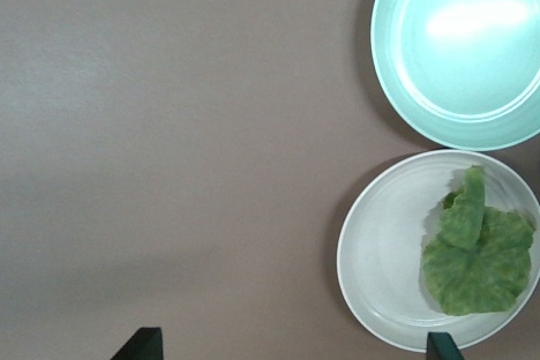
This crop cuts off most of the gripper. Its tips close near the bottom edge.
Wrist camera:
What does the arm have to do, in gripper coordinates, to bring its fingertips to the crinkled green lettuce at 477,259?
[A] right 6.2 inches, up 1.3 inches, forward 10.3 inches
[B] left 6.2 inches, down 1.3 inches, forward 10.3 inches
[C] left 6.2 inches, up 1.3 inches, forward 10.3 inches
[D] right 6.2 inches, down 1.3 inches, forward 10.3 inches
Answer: [D] right 6.2 inches, down 1.3 inches, forward 10.3 inches
